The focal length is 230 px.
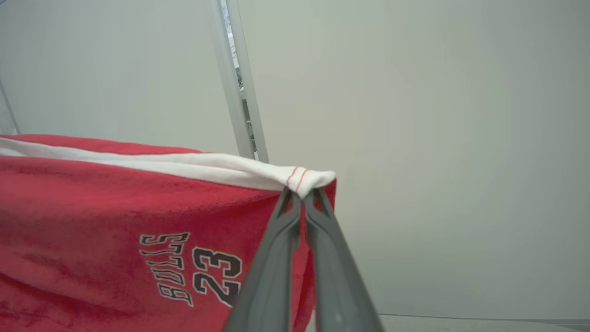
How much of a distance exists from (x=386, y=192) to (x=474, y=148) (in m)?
0.21

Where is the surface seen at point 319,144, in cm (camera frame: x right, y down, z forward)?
(5.9, -5.0, 53.3)

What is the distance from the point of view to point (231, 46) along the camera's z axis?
47.6 cm

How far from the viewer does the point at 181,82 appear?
574 mm

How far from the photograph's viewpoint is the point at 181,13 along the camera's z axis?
1.652 ft

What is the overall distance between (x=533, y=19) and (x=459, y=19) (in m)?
0.13

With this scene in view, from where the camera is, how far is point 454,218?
0.54m

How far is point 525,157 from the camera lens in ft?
1.54

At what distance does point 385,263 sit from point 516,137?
42.5cm

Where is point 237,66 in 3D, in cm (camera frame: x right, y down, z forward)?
(-12.3, -21.6, 49.0)

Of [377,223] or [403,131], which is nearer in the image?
[403,131]

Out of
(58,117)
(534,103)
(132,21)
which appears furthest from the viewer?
(58,117)

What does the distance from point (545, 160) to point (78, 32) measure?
3.984ft

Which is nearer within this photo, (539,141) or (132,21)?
(539,141)

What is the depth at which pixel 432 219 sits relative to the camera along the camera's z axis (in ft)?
1.83

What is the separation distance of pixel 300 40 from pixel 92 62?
2.157 ft

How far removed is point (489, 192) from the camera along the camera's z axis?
50.8cm

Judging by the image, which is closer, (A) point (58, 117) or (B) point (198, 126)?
(B) point (198, 126)

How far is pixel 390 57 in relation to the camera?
42.4cm

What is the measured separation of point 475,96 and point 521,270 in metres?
0.46

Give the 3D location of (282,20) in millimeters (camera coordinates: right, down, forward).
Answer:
(-22, -287, 445)

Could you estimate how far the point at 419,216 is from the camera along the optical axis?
0.56m

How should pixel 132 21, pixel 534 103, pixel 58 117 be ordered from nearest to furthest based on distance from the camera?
pixel 534 103
pixel 132 21
pixel 58 117
